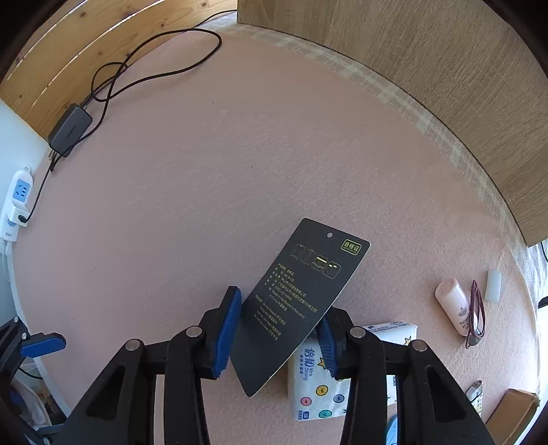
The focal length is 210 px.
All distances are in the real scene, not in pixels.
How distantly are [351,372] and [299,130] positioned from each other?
0.16 meters

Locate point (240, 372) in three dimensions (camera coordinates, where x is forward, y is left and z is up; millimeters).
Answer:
(101, 19, -76)

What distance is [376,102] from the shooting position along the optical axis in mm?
158

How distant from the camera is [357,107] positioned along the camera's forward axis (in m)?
0.16

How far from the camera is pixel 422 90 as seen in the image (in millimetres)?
145

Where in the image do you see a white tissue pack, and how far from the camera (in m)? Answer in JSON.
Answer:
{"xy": [322, 380], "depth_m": 0.090}

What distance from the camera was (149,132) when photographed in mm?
158

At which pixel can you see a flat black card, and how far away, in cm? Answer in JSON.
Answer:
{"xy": [298, 301], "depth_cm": 10.5}

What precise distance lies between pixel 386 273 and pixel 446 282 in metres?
0.05

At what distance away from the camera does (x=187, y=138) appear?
15.3cm

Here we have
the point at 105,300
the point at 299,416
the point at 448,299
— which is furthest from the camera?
the point at 105,300

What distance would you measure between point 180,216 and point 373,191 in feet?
0.46

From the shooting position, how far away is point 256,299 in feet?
0.40

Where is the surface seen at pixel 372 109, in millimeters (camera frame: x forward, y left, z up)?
(156, -91, 120)

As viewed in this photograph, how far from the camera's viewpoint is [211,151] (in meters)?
0.15

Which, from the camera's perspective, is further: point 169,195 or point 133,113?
point 133,113

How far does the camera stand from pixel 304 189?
0.460ft

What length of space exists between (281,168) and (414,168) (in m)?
0.11

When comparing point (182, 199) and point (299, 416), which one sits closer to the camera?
point (299, 416)
